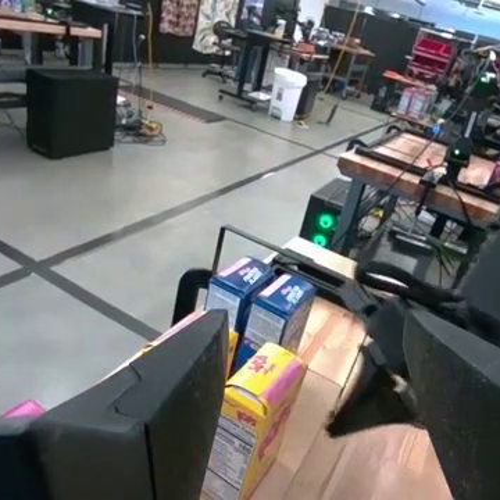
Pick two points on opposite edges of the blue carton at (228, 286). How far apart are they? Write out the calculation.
Actual size: about 4.5 cm
Opposite edges: (212, 278), (252, 298)
Size in pixels = sqrt((252 - 212)^2 + (298 - 278)^2) = 45 px
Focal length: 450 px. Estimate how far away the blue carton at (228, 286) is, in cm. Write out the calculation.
Distance = focal length * actual size / size in pixels = 450 * 4.5 / 45 = 45.0 cm
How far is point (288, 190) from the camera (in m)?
3.71
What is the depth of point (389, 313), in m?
0.35
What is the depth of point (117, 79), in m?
3.35
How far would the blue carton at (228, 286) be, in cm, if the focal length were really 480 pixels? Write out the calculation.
Distance = focal length * actual size / size in pixels = 480 * 4.5 / 45 = 48.0 cm
